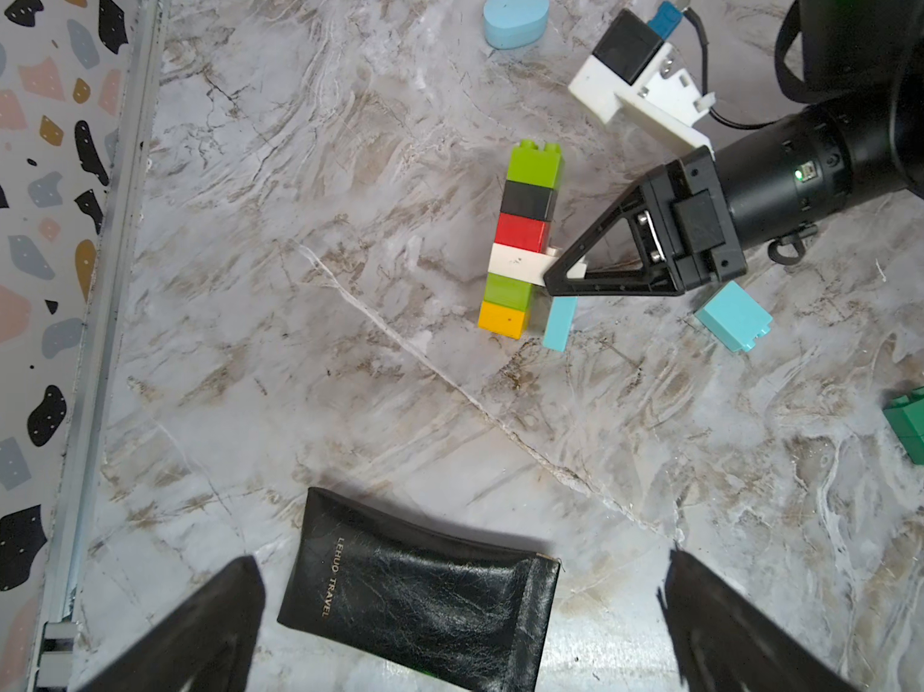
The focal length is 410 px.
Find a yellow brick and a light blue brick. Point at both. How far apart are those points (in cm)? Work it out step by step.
Yellow brick: pixel (503, 321), depth ~ 29.3 cm
Light blue brick: pixel (732, 316), depth ~ 30.6 cm
Difference across the image ~ 17.4 cm
Depth difference = 30.6 - 29.3 = 1.3 cm
Total distance = sqrt(difference across the image**2 + depth difference**2) = sqrt(17.4**2 + 1.3**2) = 17.4 cm
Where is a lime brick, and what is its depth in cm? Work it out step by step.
Position in the image: (535, 165)
Edges: (511, 157), (562, 168)
Size in pixels = sqrt((562 - 511)**2 + (168 - 157)**2) = 52 px
Actual size ~ 3.6 cm
Depth = focal length * actual size / size in pixels = 410 * 3.6 / 52 = 28.4 cm
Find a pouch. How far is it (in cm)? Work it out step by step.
Position in the image: (435, 599)
Edges: (296, 559), (545, 634)
Size in pixels = sqrt((545 - 296)**2 + (634 - 559)**2) = 260 px
Actual size ~ 17.2 cm
Depth = focal length * actual size / size in pixels = 410 * 17.2 / 260 = 27.1 cm
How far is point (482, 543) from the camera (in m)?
0.283
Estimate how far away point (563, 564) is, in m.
0.286
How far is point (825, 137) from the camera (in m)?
0.199
